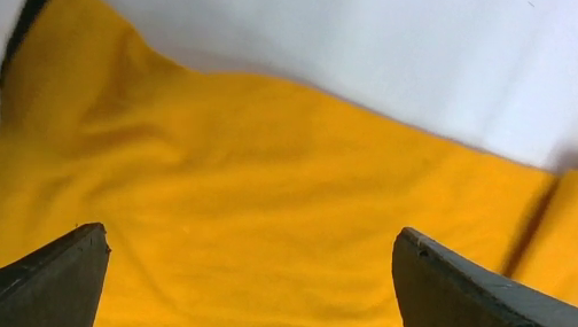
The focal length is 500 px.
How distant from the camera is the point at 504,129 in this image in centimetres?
27.1

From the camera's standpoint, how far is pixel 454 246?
11.32 inches

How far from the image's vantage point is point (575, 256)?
0.332 meters

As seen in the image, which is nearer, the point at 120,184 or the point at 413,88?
the point at 120,184

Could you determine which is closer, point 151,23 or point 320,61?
point 151,23

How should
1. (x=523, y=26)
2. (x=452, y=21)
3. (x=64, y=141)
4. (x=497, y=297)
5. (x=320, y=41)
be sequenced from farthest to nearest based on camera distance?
(x=523, y=26) > (x=452, y=21) > (x=320, y=41) > (x=64, y=141) > (x=497, y=297)

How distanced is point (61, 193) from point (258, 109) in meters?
0.079

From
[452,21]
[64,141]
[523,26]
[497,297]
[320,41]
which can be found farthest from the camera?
[523,26]

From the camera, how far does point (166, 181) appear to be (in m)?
0.184

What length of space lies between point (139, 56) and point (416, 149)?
0.140 m

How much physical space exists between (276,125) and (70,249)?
0.102 meters

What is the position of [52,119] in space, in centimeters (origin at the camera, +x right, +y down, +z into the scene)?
(-7.7, -1.4, 15.5)

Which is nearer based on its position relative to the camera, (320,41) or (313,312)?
(320,41)

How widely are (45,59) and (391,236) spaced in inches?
7.16

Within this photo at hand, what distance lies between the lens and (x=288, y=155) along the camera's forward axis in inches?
8.17

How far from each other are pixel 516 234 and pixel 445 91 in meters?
0.125

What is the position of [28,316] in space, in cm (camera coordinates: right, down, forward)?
(-5.2, 3.0, 9.4)

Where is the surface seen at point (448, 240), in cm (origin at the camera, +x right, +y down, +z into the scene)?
(8.8, 4.3, 28.3)

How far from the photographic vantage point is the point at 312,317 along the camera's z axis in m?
0.252

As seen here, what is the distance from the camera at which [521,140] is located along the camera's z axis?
0.282 metres

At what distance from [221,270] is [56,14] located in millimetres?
121

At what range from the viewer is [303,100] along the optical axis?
7.94 inches

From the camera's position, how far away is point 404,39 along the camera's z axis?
21.6 centimetres
